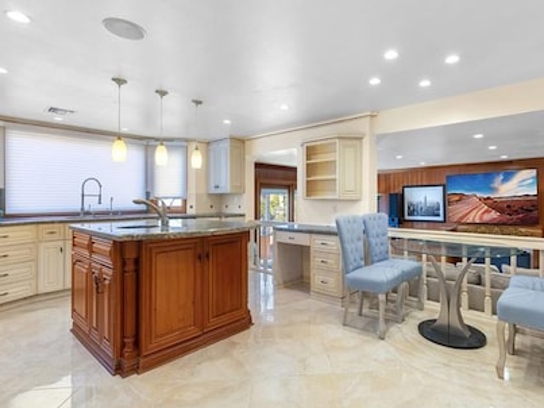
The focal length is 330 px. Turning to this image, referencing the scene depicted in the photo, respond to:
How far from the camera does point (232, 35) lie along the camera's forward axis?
7.88 feet

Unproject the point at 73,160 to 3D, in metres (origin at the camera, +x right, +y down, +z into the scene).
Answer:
(-2.81, -0.59, 5.18)

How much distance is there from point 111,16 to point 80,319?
2.30 meters

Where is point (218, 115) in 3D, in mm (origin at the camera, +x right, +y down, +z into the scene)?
(-643, -1089, 4399)

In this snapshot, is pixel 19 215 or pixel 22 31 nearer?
pixel 22 31

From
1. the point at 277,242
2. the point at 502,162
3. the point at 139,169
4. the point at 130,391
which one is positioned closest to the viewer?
the point at 130,391

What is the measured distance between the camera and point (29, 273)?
409 centimetres

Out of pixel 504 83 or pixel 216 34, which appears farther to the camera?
pixel 504 83

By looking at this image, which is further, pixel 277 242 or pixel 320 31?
pixel 277 242

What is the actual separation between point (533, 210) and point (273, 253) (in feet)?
19.9

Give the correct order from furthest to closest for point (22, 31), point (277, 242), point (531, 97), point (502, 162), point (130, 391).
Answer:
point (502, 162) → point (277, 242) → point (531, 97) → point (22, 31) → point (130, 391)

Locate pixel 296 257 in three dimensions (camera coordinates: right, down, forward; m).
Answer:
(0.39, 0.81, 4.83)

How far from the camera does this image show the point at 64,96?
3.79 metres

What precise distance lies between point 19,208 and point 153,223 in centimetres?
261

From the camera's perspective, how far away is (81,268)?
2.86m

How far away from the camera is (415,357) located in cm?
233

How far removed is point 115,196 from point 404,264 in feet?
14.7

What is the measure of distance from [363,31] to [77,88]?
9.14 feet

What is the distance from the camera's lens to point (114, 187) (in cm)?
552

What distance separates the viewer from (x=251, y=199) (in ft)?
19.3

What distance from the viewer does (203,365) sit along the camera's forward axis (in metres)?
2.35

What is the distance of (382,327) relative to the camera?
2.71 metres

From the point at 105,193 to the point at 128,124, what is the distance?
1.17 meters
